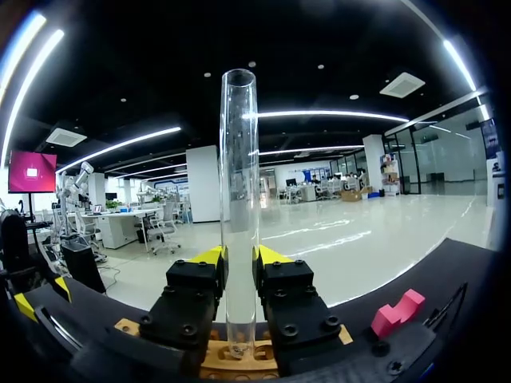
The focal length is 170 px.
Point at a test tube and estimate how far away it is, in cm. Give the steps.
Pixel: (238, 109)
Opposite edges: (220, 213), (259, 213)
Apparent size = 259 - 220 = 39 px
True size ≈ 2.2 cm
Distance from the camera = focal length * true size / apparent size = 170 * 2.2 / 39 = 9.6 cm
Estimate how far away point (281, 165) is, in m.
5.70
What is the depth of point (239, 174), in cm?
9.3
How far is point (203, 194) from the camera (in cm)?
494.5
